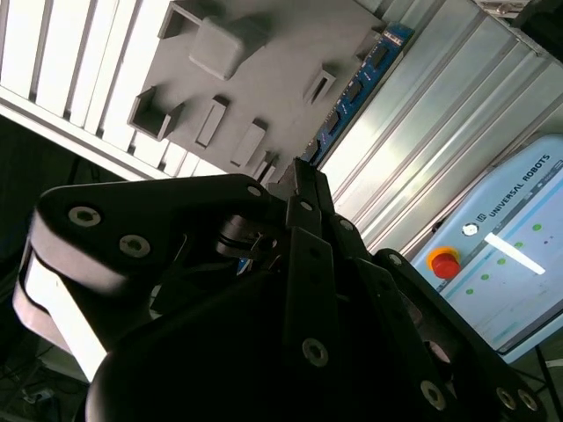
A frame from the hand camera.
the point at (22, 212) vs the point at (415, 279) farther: point at (22, 212)
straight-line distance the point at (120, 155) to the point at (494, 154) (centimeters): 42.5
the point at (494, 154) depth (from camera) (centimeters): 37.2
